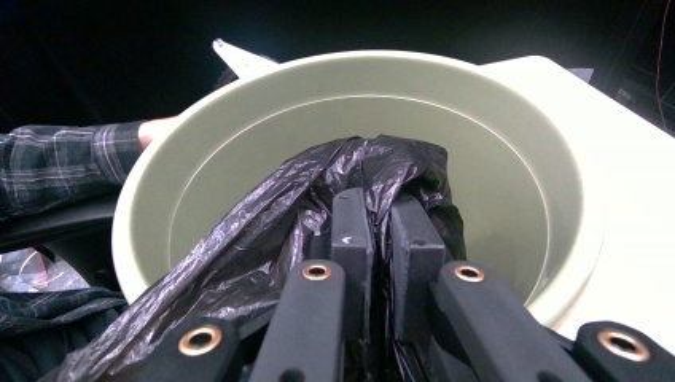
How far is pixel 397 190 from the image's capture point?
9.8cm

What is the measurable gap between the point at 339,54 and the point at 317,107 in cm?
4.0

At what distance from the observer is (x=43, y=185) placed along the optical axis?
15.98 inches

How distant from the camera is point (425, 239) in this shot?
7.4cm

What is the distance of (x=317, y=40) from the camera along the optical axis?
3.908ft

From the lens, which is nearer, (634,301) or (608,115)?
(634,301)

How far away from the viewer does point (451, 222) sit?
0.348 feet

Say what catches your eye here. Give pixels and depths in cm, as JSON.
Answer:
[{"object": "bag", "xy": [255, 231], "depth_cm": 10.7}]

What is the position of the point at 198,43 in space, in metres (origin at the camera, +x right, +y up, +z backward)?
(-0.451, 0.479, -1.120)

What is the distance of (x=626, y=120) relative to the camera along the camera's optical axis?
1.535 ft

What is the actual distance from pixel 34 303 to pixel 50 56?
3.372ft

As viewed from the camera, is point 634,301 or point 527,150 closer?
point 527,150

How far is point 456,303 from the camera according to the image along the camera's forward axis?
0.061m

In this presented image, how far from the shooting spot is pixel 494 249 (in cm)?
21.4

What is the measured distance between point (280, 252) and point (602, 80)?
183.4cm

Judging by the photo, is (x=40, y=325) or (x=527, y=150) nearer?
(x=527, y=150)

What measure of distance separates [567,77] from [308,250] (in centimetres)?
63.3

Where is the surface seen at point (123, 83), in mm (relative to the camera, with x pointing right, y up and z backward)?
(-724, 364, -1166)
